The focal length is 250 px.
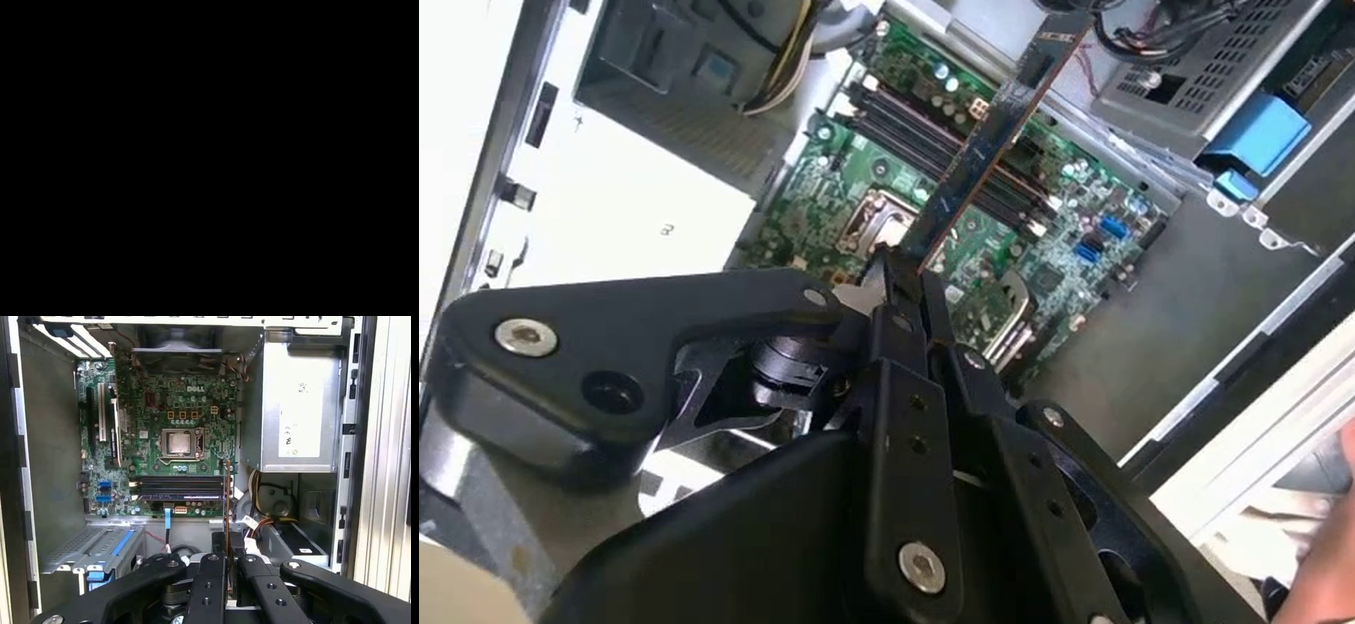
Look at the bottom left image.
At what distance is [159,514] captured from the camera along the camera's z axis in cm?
41.7

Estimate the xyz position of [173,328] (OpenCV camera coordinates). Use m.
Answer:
(-0.031, -0.139, 0.243)

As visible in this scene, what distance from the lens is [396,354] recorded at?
15.71 inches

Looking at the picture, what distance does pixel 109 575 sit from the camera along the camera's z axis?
0.286 metres

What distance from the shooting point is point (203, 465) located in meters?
0.407

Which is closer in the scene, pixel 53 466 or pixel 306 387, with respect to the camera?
pixel 306 387

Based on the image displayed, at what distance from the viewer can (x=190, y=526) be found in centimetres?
43.7

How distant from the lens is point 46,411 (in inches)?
12.39

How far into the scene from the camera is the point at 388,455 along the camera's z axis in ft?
1.387

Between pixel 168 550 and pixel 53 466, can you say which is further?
pixel 168 550

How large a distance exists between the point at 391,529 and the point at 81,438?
54.3cm

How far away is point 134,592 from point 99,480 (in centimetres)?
35.0

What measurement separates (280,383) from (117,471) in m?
0.278

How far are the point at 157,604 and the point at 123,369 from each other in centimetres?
32.7

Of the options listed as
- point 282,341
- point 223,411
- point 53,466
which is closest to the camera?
point 282,341

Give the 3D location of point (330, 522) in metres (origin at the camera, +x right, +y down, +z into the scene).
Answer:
(0.134, 0.053, 0.272)

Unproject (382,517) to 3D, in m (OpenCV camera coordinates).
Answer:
(0.305, 0.078, 0.434)

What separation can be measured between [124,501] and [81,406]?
6.35 inches

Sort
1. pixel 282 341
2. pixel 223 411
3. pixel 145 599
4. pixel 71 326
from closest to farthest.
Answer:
pixel 145 599 < pixel 282 341 < pixel 71 326 < pixel 223 411

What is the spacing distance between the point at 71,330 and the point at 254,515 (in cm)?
35.0

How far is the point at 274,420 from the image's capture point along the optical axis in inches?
10.15

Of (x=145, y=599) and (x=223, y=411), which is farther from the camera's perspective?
(x=223, y=411)

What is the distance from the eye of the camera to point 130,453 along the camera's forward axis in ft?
1.194
